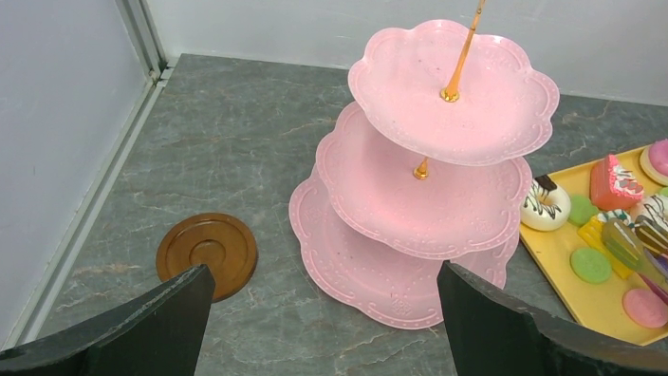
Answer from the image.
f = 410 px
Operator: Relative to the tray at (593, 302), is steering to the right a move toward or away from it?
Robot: Toward
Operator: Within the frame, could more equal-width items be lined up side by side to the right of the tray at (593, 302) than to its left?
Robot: No
